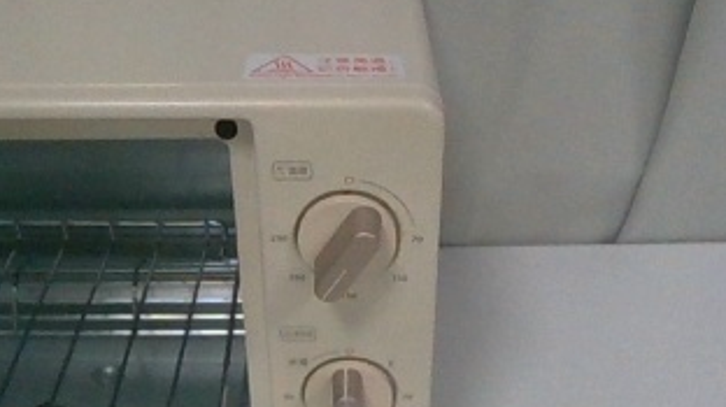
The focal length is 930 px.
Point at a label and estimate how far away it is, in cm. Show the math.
Location: (273, 63)
Edge pixels: (245, 67), (401, 67)
Size in pixels = 401 - 245 = 156 px
Actual size ~ 5.4 cm
Depth = focal length * actual size / size in pixels = 930 * 5.4 / 156 = 32.2 cm
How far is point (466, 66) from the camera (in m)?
0.514
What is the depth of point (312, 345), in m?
0.348
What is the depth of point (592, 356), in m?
0.505
